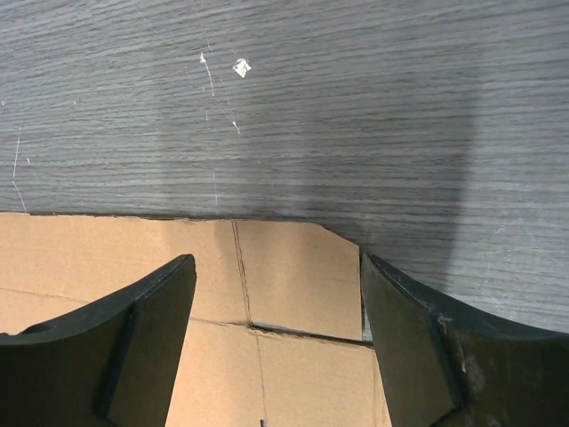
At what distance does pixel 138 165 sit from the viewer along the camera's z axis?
0.589ft

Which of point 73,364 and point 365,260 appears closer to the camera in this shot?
point 73,364

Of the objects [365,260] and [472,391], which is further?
[365,260]

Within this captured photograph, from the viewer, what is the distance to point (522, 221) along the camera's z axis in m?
0.124

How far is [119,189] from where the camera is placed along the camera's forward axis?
0.189 meters

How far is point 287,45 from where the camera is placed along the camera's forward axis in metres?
0.136

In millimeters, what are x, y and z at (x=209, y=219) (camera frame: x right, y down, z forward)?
(-35, 1, 172)

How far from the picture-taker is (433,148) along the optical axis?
0.419ft

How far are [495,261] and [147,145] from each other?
163mm

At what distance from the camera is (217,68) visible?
0.490ft

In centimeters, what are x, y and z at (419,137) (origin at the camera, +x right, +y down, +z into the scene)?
(5.2, -3.0, 12.9)

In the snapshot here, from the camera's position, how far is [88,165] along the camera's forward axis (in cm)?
19.2

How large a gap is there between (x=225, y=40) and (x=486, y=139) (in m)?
0.108

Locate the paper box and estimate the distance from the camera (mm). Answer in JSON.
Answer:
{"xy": [107, 249], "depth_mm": 202}

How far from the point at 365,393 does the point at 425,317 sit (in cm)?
10.4

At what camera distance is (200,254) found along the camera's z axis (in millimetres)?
178

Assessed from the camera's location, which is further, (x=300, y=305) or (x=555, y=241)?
(x=300, y=305)

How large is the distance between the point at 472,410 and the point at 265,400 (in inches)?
5.68
